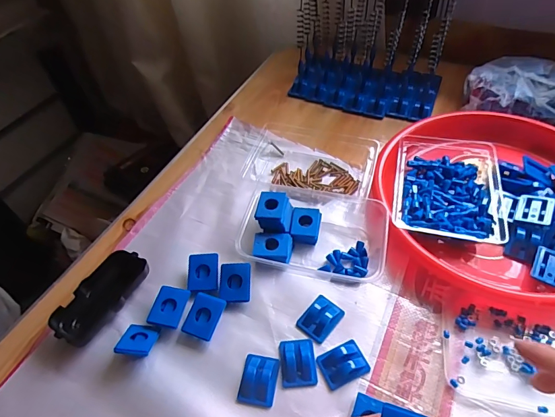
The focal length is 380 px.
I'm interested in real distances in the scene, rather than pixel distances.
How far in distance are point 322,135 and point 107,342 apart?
0.410 meters

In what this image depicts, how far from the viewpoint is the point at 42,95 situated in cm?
107.2

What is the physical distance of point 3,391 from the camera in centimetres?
38.2

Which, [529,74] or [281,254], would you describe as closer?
[281,254]

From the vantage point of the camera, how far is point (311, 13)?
614 mm

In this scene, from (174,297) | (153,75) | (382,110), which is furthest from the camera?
(153,75)

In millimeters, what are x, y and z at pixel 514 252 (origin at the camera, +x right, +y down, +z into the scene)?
(269, 50, 437)

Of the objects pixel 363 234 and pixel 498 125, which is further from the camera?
pixel 498 125

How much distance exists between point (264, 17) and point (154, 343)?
2.194 feet

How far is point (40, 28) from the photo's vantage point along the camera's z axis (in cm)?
99.6

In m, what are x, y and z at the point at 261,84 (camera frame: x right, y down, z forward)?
(-0.030, -0.234, 0.725)

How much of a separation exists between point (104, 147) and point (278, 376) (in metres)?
1.016

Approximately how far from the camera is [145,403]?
1.201 ft

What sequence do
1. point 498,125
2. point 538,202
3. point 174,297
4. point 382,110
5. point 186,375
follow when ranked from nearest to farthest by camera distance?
point 186,375
point 174,297
point 538,202
point 498,125
point 382,110

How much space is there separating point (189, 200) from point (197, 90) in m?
0.532

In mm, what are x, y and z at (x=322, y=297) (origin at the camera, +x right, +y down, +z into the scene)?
(50, 98, 426)

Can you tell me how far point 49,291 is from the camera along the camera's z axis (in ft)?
1.484

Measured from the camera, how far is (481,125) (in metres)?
0.559

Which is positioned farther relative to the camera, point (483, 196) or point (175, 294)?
point (483, 196)

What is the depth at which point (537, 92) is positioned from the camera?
1.866ft

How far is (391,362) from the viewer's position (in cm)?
38.0

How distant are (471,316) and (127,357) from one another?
14.04 inches

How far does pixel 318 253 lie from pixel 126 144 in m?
0.953
